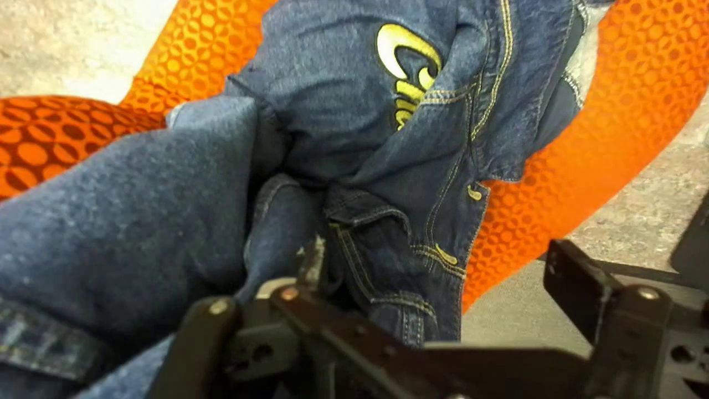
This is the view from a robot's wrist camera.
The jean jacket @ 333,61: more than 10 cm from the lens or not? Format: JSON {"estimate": true}
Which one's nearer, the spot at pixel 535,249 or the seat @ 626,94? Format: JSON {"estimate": "seat @ 626,94"}
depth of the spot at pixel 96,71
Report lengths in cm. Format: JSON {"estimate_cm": 94.3}
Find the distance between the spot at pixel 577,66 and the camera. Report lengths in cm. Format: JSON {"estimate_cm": 36.2}
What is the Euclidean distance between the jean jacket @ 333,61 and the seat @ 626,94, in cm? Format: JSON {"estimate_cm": 29.4}
